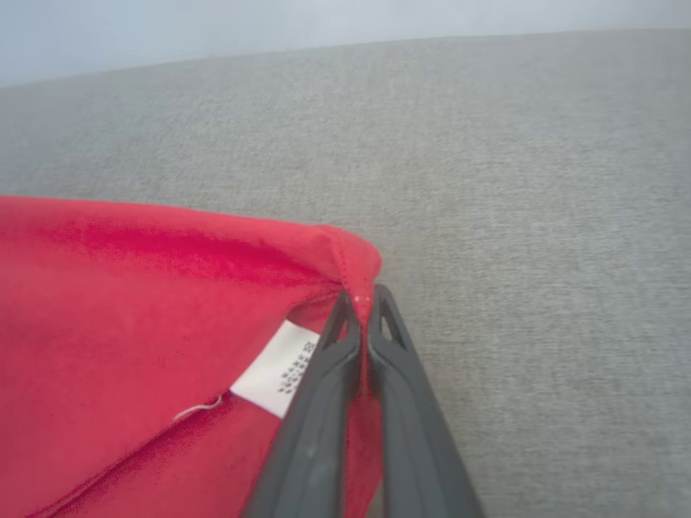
Q1. What distance is the point at (39,142) from the camera at?
A1. 0.251 metres

Q2. What is the depth value of the garment at (132,303)?
A2. 0.152 metres

Q3. How far from the camera would you say the point at (178,108) is?
A3. 0.251 metres

Q4. depth from camera for the point at (206,255)
A4. 0.154 metres

Q5. What's the range from the camera to the point at (240,110)?
A5. 0.238 metres

